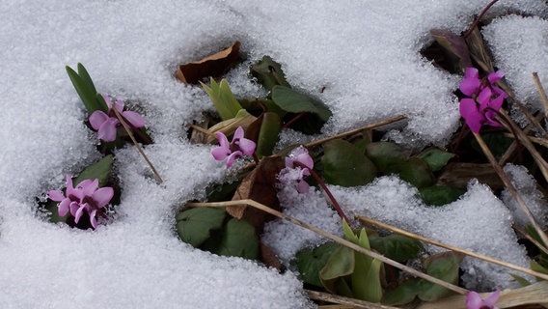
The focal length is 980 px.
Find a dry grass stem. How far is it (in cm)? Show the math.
Pixel: (335, 238)
Edge pixels: (186, 204), (466, 291)
Size in the image = √((466 - 186)² + (291 - 204)²) = 293 px
Physical size ≈ 12.2 cm
Distance = focal length · physical size / size in the image = 980 · 12.2 / 293 = 40.8 cm
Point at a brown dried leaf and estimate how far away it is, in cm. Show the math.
Pixel: (259, 191)
Edge pixels: (246, 219), (274, 155)
Size in the image = √((274 - 246)² + (219 - 155)²) = 70 px
Physical size ≈ 3.0 cm
Distance = focal length · physical size / size in the image = 980 · 3.0 / 70 = 42.0 cm
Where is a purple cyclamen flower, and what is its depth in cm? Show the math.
Pixel: (480, 98)
Edge pixels: (477, 70), (478, 132)
Size in the image = √((478 - 477)² + (132 - 70)²) = 62 px
Physical size ≈ 2.8 cm
Distance = focal length · physical size / size in the image = 980 · 2.8 / 62 = 44.3 cm
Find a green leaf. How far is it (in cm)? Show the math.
Pixel: (298, 102)
Edge pixels: (272, 92), (331, 114)
Size in the image = √((331 - 272)² + (114 - 92)²) = 63 px
Physical size ≈ 2.9 cm
Distance = focal length · physical size / size in the image = 980 · 2.9 / 63 = 45.1 cm
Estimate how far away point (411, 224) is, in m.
0.43
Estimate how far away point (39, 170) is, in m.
0.44
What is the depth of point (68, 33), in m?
0.49
